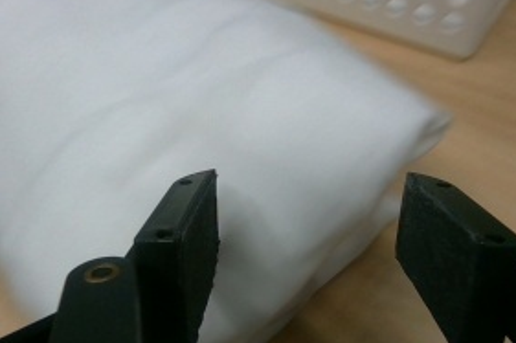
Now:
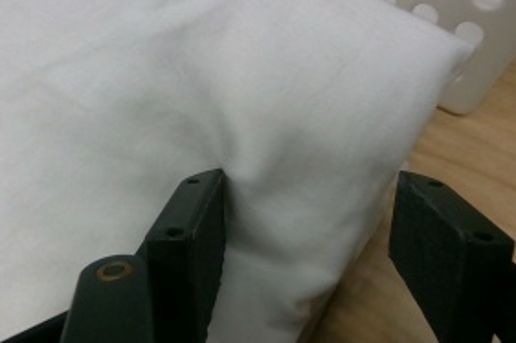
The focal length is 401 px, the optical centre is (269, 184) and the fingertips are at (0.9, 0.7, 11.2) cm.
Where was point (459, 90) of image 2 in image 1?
[455, 39]
